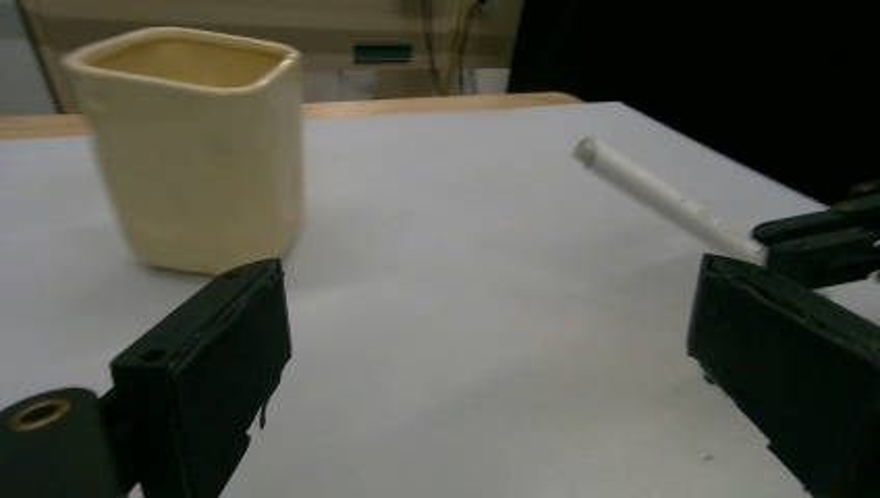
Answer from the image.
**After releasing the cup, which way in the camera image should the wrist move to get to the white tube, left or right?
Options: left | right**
right

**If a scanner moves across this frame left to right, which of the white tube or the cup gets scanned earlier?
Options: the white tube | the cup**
the cup

